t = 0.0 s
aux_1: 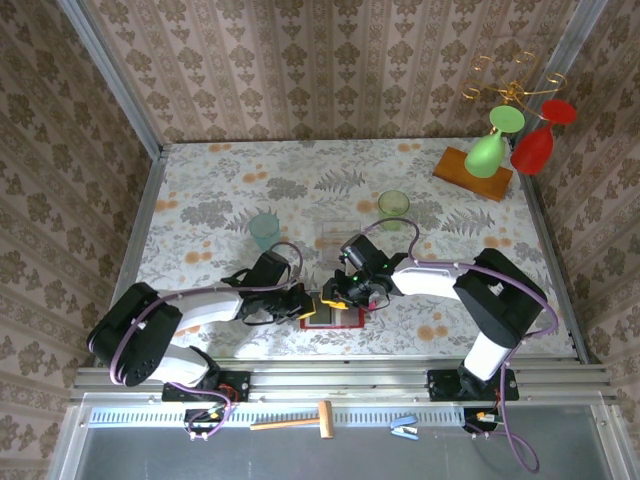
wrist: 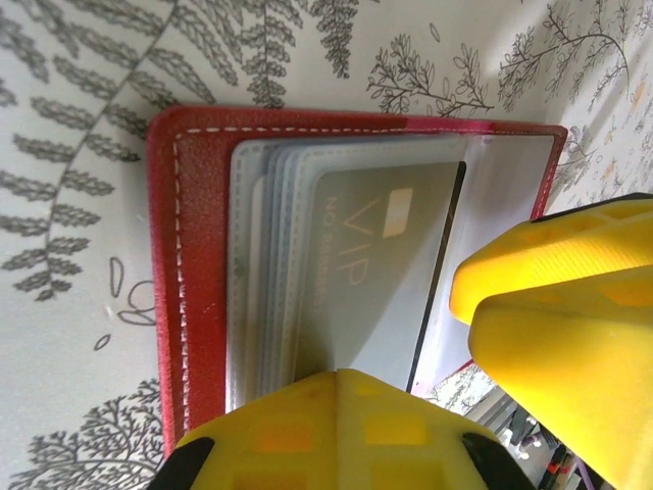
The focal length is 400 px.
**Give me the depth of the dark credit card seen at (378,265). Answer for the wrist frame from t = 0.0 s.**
I'd say 9.3 cm.

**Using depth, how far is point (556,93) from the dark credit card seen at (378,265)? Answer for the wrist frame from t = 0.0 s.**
It comes to 12.0 cm.

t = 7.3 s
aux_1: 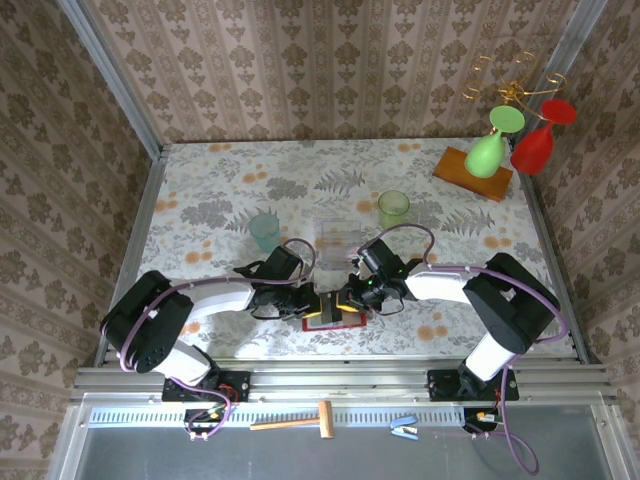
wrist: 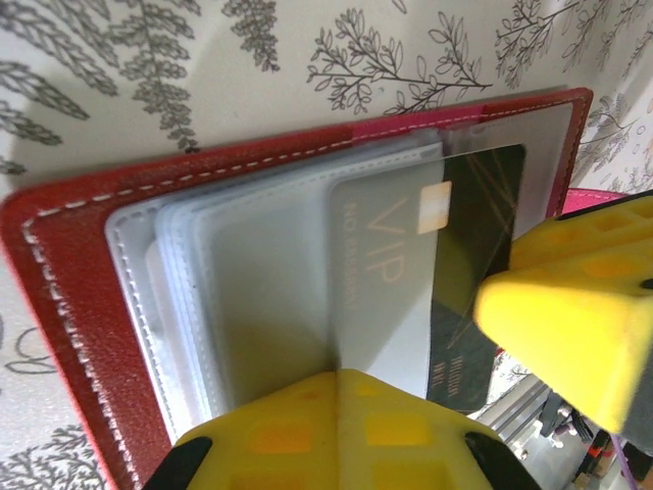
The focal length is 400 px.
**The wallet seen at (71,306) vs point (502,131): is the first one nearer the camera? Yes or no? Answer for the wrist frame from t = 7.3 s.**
yes

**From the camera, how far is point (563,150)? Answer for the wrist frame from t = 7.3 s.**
I'd estimate 13.2 cm.

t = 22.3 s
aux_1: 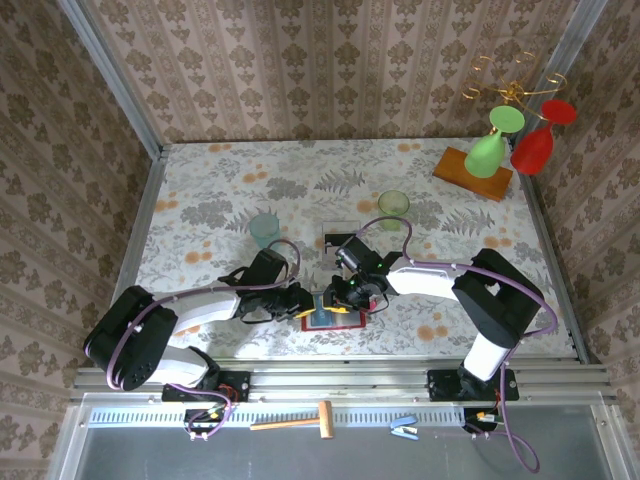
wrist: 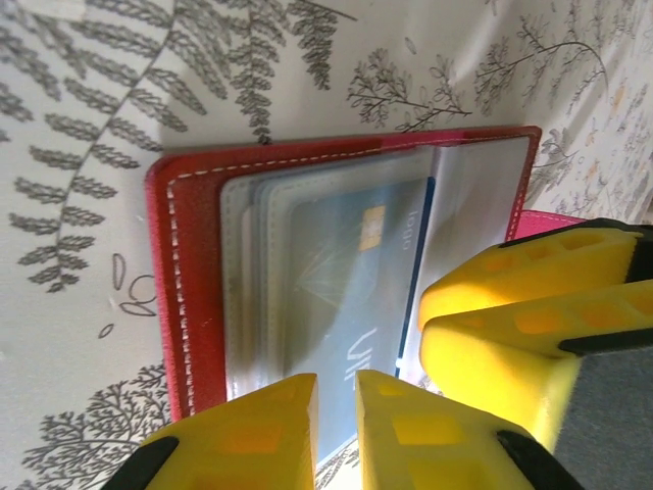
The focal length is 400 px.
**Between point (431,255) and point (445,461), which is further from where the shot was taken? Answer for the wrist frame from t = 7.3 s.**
Point (431,255) is further away.

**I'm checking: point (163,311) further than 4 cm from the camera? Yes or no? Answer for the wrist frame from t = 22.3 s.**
yes

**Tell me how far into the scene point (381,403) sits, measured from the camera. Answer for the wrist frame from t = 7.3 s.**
Somewhere near 7.4 cm.

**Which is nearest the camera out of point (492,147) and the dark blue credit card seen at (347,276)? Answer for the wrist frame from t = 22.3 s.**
The dark blue credit card seen at (347,276), it seems.

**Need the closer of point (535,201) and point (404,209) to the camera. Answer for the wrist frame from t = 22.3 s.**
Point (404,209) is closer.

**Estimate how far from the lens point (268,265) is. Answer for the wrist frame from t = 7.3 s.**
Depth: 6.8 cm.

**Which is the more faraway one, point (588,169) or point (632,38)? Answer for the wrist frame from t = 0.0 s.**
Point (588,169) is the farther one.

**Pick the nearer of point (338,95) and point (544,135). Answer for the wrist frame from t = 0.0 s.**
The closer one is point (338,95).

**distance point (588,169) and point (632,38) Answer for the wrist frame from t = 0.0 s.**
~6.7 cm

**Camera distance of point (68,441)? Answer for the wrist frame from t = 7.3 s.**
Point (68,441) sits about 6.9 cm away.

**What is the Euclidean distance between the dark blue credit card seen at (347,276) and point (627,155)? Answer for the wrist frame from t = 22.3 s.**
That's roughly 34.6 cm.

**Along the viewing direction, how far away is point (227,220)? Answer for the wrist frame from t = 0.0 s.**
About 6.7 cm.

